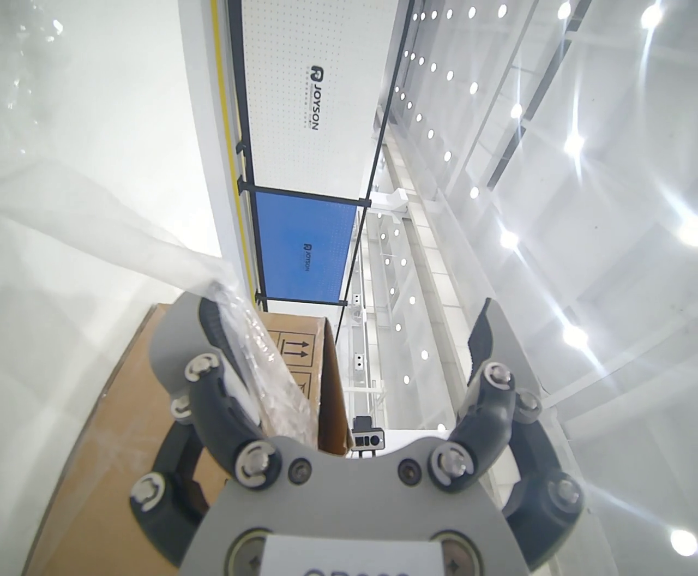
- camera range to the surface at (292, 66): 166.6 cm
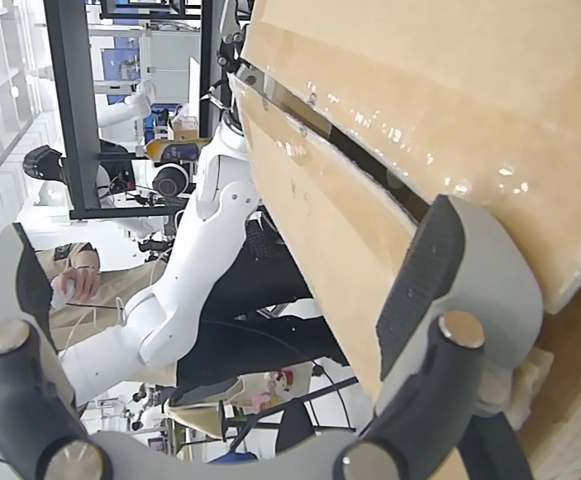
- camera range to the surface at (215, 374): 102.0 cm
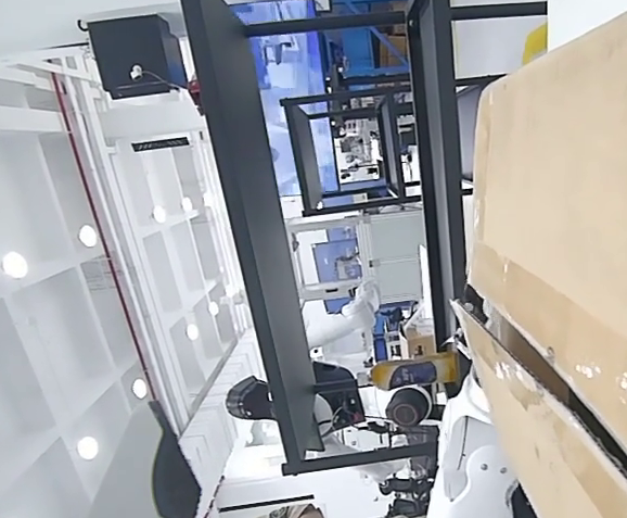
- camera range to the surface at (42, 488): 436.4 cm
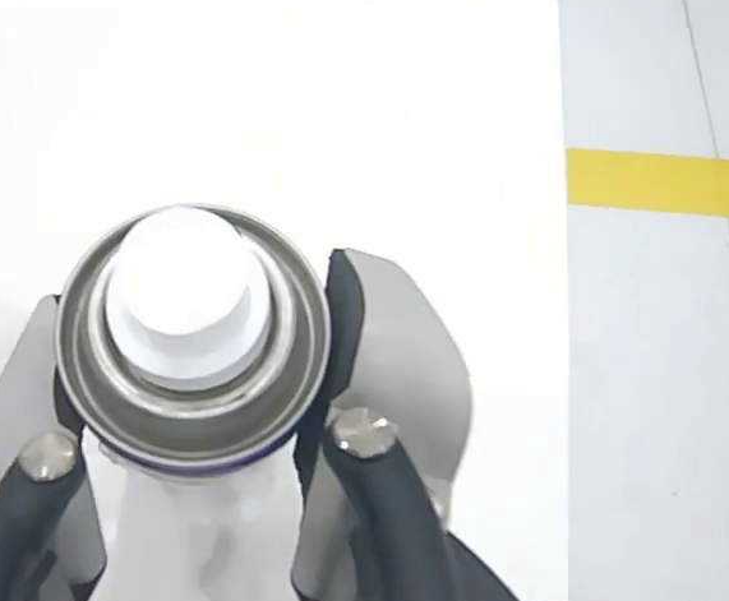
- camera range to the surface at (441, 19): 24.4 cm
